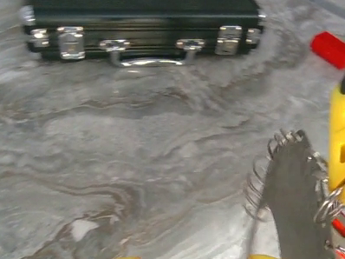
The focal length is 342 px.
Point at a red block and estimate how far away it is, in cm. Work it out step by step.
Position in the image: (333, 49)
Opposite edges: (326, 60), (340, 39)
Apparent span = √((340 − 326)² + (60 − 39)²) = 25 px
True span ≈ 3.8 cm
Depth = focal length × true span / apparent span = 342 × 3.8 / 25 = 52.0 cm
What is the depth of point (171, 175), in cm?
33.7
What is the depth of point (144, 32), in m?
0.406
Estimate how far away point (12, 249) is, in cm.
26.7
